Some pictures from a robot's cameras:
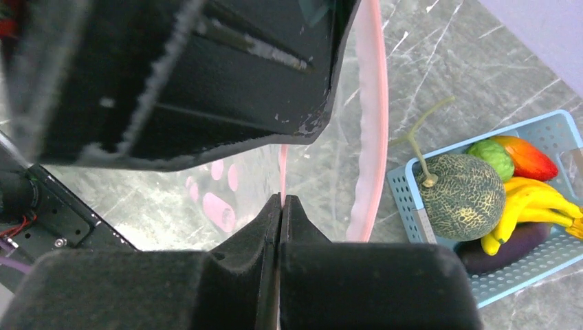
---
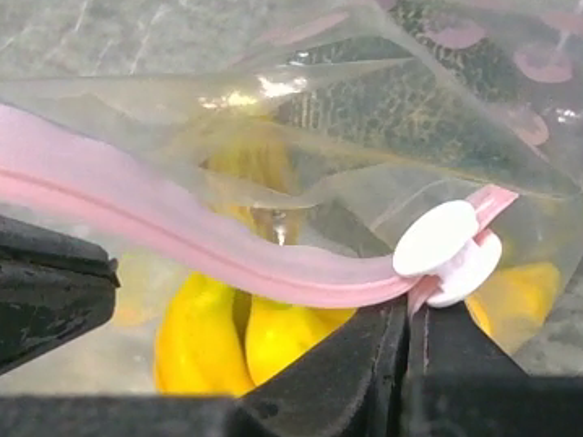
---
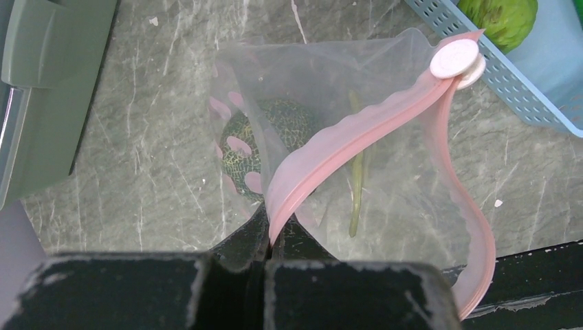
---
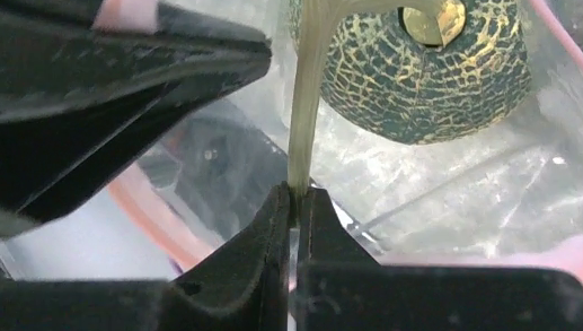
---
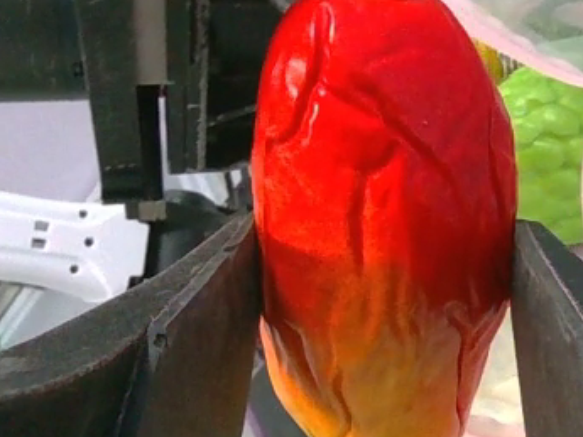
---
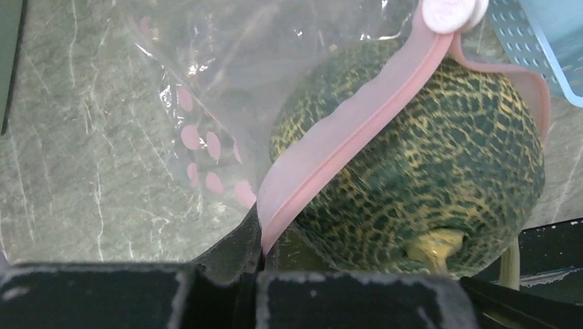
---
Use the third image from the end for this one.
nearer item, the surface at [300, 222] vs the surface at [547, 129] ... The surface at [300, 222]
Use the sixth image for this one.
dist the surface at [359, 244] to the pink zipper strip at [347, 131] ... 2.0 inches
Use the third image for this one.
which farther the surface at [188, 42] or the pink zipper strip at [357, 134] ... The surface at [188, 42]
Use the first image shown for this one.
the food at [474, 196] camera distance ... 14.2 inches
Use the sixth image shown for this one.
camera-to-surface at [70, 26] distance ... 14.0 inches
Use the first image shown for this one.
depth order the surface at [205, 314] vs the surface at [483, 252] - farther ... The surface at [483, 252]
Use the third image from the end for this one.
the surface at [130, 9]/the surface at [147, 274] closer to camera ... The surface at [130, 9]
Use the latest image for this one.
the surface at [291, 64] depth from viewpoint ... 13.8 inches
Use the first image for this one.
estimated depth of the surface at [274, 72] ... 2.8 inches
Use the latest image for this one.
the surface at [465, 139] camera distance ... 4.6 inches
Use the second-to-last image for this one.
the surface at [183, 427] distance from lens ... 4.0 inches
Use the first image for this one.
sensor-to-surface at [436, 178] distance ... 15.5 inches
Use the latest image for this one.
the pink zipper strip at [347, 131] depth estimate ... 3.9 inches
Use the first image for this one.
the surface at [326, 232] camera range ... 17.6 inches
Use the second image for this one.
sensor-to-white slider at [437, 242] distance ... 4.6 inches
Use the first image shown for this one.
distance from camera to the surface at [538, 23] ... 20.9 inches
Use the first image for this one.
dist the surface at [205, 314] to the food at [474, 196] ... 15.6 inches
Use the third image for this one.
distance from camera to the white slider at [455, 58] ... 3.9 inches
